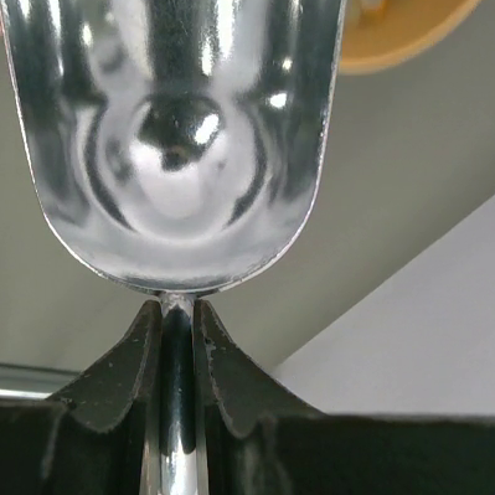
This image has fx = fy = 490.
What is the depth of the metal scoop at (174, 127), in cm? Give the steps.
Physical size ~ 6.0 cm
Endpoints: (22, 127), (325, 127)
Size in the image = 325 - 22 = 303 px
Depth = focal length * physical size / size in the image = 490 * 6.0 / 303 = 9.7 cm
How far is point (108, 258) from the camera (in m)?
0.105
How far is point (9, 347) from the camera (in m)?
0.333
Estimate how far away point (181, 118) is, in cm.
9.3
